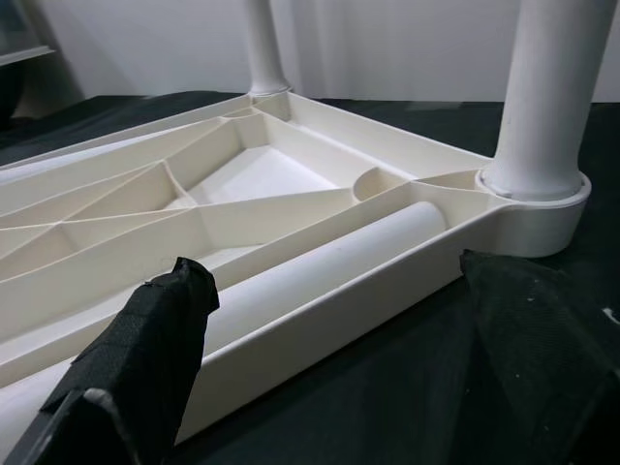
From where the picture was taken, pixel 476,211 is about 212 mm away.
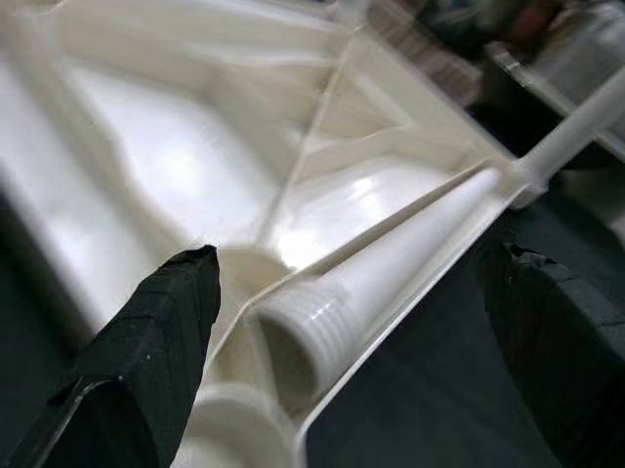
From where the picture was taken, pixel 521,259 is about 86 mm away.
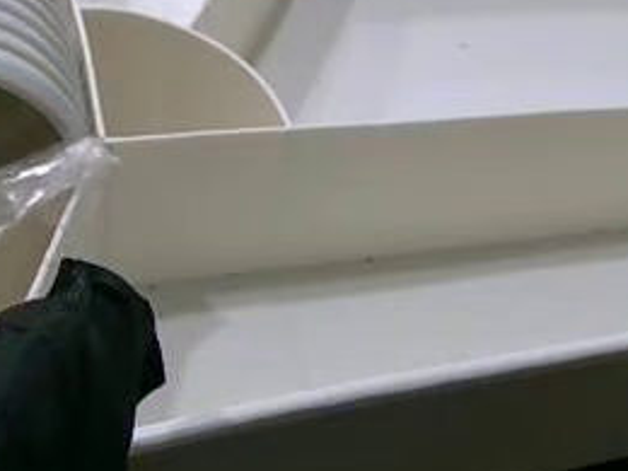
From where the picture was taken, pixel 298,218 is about 170 mm away.
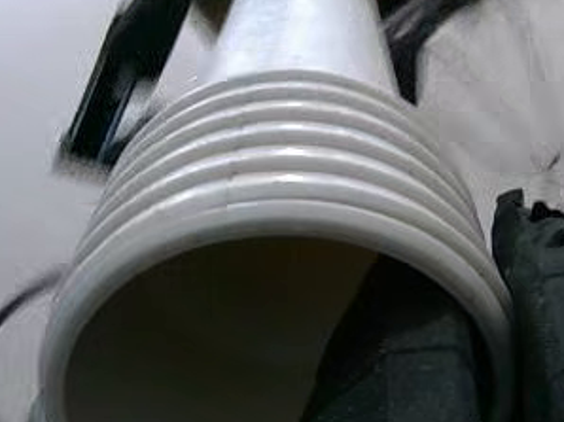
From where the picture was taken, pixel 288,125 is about 76 mm away.
